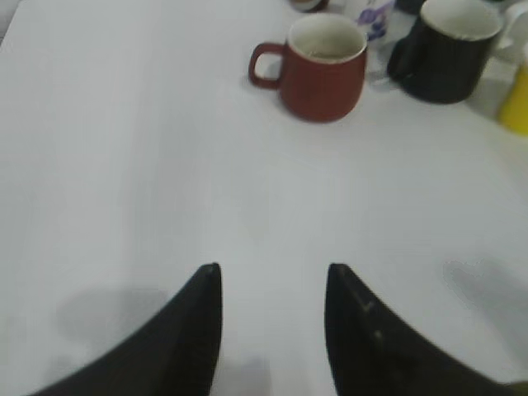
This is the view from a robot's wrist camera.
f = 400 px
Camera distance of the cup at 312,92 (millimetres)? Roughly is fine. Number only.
401
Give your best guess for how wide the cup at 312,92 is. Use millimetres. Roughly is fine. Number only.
94
